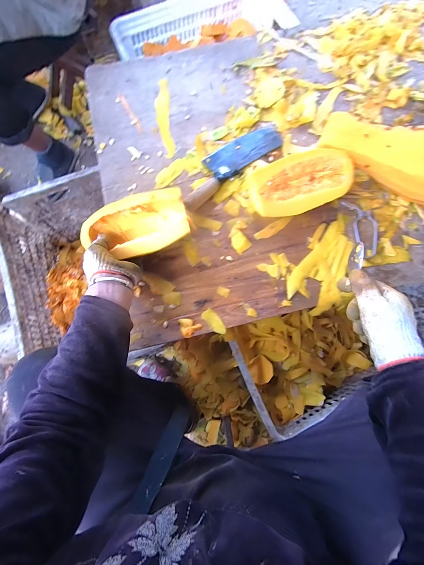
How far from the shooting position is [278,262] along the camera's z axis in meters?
0.484

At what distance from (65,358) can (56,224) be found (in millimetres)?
627

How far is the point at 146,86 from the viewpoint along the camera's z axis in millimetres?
612

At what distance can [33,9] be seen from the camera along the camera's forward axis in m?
0.580

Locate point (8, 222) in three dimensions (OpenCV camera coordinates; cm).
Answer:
(-56.4, -16.7, 68.8)

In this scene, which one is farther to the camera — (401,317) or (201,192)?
(201,192)

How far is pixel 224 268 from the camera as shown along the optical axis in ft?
1.615

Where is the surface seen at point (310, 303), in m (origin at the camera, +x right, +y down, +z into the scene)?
(0.187, 0.040, 0.472)

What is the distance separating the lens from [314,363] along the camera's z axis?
23.60 inches

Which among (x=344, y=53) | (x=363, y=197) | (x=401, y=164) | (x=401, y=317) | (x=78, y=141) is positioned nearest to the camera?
(x=401, y=317)

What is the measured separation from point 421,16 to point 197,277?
85.8 cm

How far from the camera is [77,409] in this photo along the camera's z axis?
1.024 feet

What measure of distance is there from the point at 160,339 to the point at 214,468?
0.215 meters

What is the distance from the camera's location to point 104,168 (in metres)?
0.555

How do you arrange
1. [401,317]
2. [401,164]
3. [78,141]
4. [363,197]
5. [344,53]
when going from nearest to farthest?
1. [401,317]
2. [401,164]
3. [363,197]
4. [344,53]
5. [78,141]

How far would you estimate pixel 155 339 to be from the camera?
1.516ft

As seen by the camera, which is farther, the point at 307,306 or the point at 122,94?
the point at 122,94

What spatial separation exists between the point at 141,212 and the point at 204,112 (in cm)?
31.7

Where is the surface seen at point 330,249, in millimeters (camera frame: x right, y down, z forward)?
(231, -64, 486)

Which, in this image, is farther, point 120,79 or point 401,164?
point 120,79

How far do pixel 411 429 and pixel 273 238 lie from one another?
0.351 m

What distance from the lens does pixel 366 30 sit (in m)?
0.599

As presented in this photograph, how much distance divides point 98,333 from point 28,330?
0.373 metres
